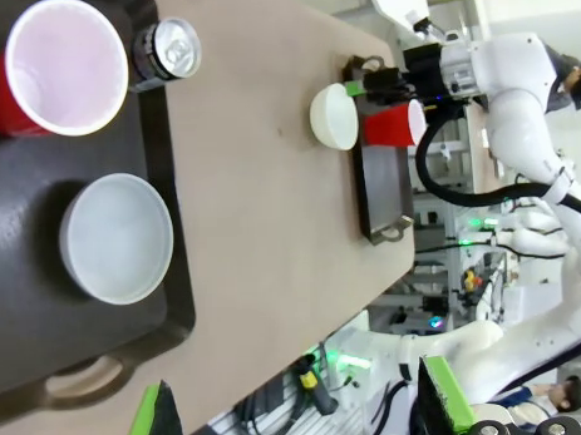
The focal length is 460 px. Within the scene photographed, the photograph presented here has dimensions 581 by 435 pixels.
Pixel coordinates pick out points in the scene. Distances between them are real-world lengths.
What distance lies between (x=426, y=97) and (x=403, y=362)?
0.667m

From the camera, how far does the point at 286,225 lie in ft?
2.263

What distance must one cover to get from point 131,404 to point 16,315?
0.527ft

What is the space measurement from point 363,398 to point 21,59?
1100 millimetres

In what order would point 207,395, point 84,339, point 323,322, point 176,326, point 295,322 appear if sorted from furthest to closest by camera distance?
point 323,322 > point 295,322 > point 207,395 > point 176,326 > point 84,339

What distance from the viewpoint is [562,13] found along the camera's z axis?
3.756 metres

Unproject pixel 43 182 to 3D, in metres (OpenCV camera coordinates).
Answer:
(-0.217, -0.030, 0.359)

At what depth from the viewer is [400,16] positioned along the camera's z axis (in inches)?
52.51

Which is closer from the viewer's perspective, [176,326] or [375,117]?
[176,326]

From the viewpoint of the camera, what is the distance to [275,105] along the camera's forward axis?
2.211ft

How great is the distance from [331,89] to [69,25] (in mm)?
501

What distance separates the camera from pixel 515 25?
414.2cm

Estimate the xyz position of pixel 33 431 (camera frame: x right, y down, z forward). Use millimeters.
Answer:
(-228, 195, 331)

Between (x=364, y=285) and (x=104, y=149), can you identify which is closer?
(x=104, y=149)

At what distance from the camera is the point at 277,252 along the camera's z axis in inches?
26.21

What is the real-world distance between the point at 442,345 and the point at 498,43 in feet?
2.314

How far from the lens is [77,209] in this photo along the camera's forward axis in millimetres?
368

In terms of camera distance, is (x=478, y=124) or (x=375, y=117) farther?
(x=478, y=124)

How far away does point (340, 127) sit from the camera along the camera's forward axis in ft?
2.449

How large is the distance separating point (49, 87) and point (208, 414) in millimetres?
415

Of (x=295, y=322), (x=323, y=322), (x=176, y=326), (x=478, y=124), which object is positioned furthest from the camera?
(x=478, y=124)

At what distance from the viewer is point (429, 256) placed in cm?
252.2

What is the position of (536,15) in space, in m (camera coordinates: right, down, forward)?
(2.563, -2.061, 3.912)
